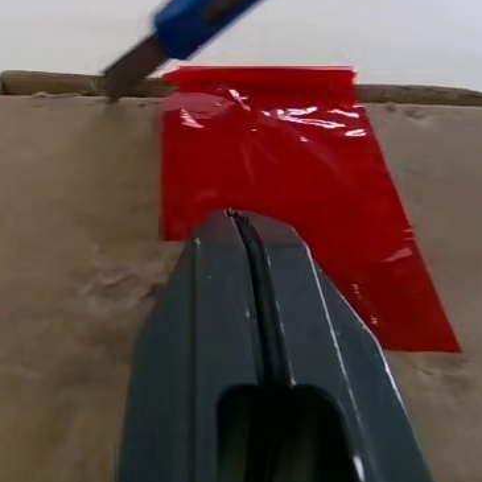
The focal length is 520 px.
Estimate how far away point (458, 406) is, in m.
0.087
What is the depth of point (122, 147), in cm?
11.6
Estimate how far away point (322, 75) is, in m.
0.133
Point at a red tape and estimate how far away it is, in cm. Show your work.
Position in the image: (301, 189)
Edge pixels: (161, 207), (403, 209)
Span in pixels = √((403 - 161)² + (209 - 207)²) = 242 px
Physical span ≈ 5.2 cm
Depth = focal length · physical span / span in pixels = 520 · 5.2 / 242 = 11.2 cm
